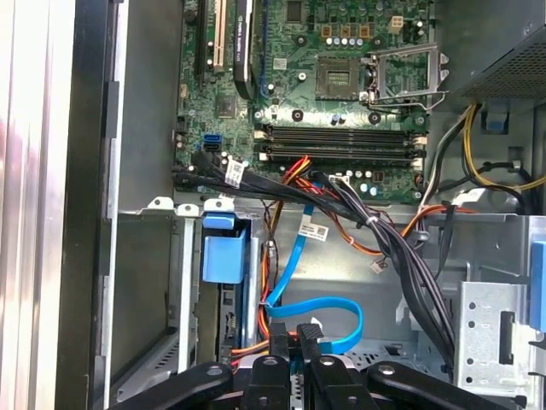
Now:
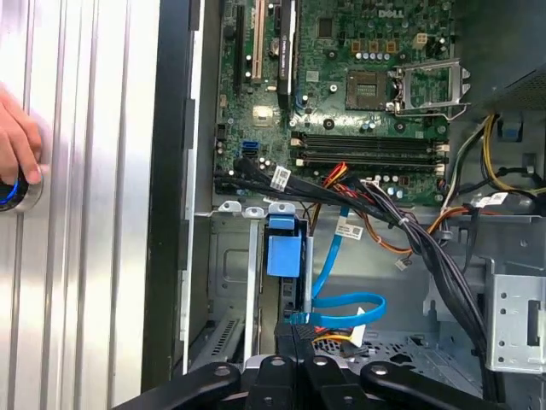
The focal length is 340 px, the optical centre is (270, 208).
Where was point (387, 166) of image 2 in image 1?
[359, 161]
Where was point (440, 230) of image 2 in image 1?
[416, 230]
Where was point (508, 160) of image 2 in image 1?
[492, 154]
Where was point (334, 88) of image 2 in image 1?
[303, 76]
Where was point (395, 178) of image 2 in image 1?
[368, 174]
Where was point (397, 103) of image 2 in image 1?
[371, 92]
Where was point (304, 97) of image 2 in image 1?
[270, 86]
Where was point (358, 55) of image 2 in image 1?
[329, 41]
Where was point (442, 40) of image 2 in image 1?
[419, 23]
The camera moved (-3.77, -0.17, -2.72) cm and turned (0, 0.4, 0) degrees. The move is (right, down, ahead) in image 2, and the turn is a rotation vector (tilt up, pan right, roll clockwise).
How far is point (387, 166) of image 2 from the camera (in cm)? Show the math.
In image 1: (359, 161)
Lens distortion: small
Corrected for the turn = (359, 161) rotated by (0, -0.4, 0) degrees = (356, 161)
Parallax in x = 356 - 387 = -31 px
Pixels from centre = 356 - 270 = 86 px
Depth = (focal length * move right - pixels from centre * move ahead) / parallax = (340 * (-3.77) - 86 * (-2.72)) / (-31) = (-1281.8 - (-233.92)) / (-31) = -1047.88 / (-31) = 33.8 cm
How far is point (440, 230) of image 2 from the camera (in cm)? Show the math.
In image 1: (416, 230)
Lens distortion: small
Corrected for the turn = (416, 230) rotated by (0, -0.4, 0) degrees = (413, 230)
Parallax in x = 413 - 440 = -27 px
Pixels from centre = 413 - 270 = 143 px
Depth = (focal length * move right - pixels from centre * move ahead) / parallax = (340 * (-3.77) - 143 * (-2.72)) / (-27) = (-1281.8 - (-388.96)) / (-27) = -892.84 / (-27) = 33.1 cm
